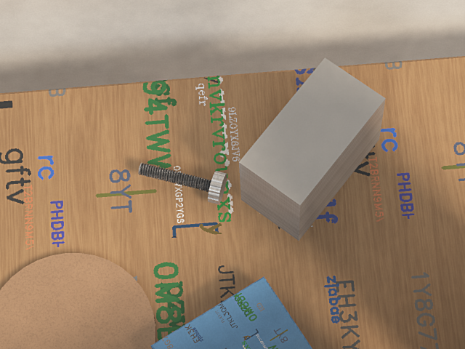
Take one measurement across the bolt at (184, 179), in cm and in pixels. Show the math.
Actual span ≈ 5.3 cm
Endpoints: (138, 168), (224, 189)
Apparent span = √((224 - 138)² + (189 - 168)²) = 89 px
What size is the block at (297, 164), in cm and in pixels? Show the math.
Actual span ≈ 10.0 cm
Endpoints: (260, 212), (362, 83)
Apparent span = √((362 - 260)² + (212 - 83)²) = 164 px
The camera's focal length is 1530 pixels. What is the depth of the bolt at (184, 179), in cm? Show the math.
Depth = focal length × actual span / apparent span = 1530 × 5.3 / 89 = 91.1 cm
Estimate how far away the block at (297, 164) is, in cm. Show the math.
Depth = focal length × actual span / apparent span = 1530 × 10.0 / 164 = 93.3 cm
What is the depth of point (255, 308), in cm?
86.9
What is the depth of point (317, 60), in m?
1.061
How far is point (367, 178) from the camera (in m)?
0.924
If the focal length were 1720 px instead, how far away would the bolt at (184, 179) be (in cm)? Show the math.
Depth = focal length × actual span / apparent span = 1720 × 5.3 / 89 = 102.4 cm
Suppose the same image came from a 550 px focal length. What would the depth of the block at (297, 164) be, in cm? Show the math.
Depth = focal length × actual span / apparent span = 550 × 10.0 / 164 = 33.5 cm
